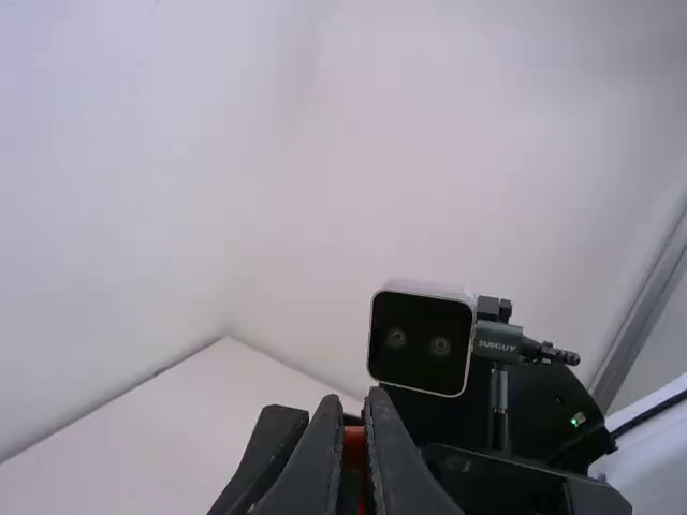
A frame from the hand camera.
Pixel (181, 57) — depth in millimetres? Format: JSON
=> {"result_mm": 557}
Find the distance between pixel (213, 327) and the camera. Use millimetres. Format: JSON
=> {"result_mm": 945}
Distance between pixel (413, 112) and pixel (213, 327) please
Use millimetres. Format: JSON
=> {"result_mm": 645}
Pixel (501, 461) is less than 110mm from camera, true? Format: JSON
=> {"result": false}
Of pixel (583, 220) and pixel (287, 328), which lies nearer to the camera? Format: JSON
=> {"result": "pixel (583, 220)"}
